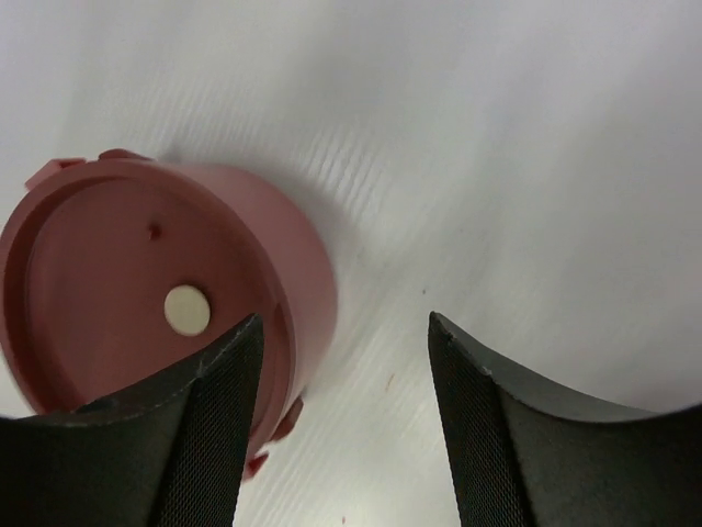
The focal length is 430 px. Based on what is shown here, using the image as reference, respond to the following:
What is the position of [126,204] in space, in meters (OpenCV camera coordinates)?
(-0.091, -0.024, 0.174)

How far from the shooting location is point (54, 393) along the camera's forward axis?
202mm

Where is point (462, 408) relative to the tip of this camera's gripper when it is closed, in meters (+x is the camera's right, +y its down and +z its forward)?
(0.030, 0.015, -0.043)

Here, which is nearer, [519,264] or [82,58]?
[519,264]

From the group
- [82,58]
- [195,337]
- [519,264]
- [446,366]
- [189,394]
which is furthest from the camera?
[82,58]

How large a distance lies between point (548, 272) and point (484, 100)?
0.277 feet

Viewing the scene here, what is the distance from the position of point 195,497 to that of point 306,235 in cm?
13.7

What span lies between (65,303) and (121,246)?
44mm

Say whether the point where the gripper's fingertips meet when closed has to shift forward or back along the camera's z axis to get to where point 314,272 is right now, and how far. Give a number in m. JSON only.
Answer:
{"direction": "forward", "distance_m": 0.049}

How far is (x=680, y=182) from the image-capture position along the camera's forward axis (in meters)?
0.180

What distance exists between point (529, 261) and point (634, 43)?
98mm

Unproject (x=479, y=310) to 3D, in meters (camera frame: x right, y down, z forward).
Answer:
(0.064, 0.022, 0.210)

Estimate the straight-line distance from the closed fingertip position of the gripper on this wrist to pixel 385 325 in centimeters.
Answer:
7.8

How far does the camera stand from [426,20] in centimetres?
19.0

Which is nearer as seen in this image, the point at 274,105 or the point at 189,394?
the point at 189,394

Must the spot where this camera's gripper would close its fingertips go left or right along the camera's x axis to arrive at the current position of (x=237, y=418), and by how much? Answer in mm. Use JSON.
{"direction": "left", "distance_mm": 28}

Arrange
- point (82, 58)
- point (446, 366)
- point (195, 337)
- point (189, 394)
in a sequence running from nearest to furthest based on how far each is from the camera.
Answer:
1. point (189, 394)
2. point (446, 366)
3. point (195, 337)
4. point (82, 58)

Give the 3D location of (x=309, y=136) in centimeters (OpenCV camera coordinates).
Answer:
(-1.9, -6.3, 21.3)

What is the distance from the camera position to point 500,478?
0.261ft

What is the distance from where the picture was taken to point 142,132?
234 millimetres

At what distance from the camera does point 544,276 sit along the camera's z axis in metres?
0.200

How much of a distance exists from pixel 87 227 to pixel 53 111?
112 millimetres

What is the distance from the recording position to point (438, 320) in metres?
0.141

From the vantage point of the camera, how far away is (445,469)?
0.232 m

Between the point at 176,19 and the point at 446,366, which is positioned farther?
the point at 176,19

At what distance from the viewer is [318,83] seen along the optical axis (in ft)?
0.677

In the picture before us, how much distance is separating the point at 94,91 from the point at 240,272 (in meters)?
0.156
